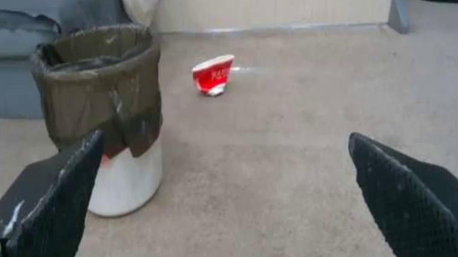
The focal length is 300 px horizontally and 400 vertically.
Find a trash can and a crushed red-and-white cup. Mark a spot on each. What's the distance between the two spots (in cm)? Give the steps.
Trash can: pixel (96, 75), depth ≈ 48.8 cm
Crushed red-and-white cup: pixel (210, 73), depth ≈ 99.3 cm
Difference across the image ≈ 23.3 cm
Depth difference = 99.3 - 48.8 = 50.5 cm
Distance = √(difference across the image² + depth difference²) = √(23.3² + 50.5²) = 55.6 cm
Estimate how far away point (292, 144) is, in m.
0.762
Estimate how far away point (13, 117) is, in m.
1.018
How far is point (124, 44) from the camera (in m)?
0.690
